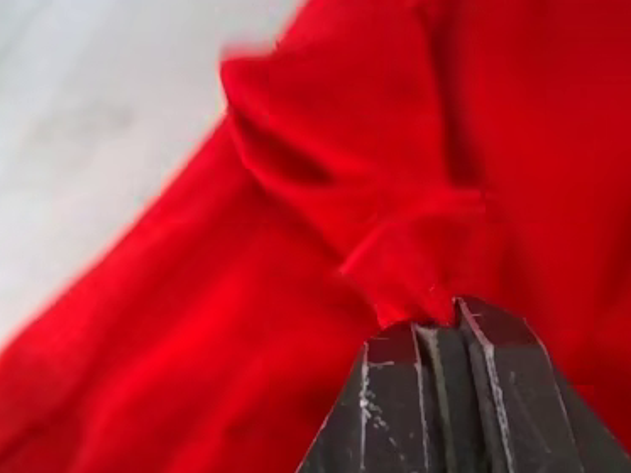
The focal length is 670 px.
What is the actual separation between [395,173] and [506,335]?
0.057 m

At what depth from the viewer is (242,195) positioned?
0.139m

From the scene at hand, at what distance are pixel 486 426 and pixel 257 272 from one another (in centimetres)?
6.8

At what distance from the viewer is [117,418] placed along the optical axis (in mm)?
109

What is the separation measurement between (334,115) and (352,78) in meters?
0.013

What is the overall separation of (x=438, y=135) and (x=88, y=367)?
7.8 centimetres

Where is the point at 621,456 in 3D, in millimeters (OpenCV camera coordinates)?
(29, 21, 59)

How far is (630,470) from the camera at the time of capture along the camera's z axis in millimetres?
57

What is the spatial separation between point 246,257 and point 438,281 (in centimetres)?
4.2

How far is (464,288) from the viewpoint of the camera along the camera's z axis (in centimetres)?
10.1

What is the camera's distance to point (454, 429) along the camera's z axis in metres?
0.064

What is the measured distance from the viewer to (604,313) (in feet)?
0.341

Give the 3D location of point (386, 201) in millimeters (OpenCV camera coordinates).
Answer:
(13, -6, 119)

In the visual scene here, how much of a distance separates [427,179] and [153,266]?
0.054 m

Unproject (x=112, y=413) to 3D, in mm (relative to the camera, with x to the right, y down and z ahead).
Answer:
(-33, 29, 109)

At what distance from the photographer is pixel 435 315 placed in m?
0.094

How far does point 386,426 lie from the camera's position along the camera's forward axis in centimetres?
6.4

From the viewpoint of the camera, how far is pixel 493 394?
6.6cm
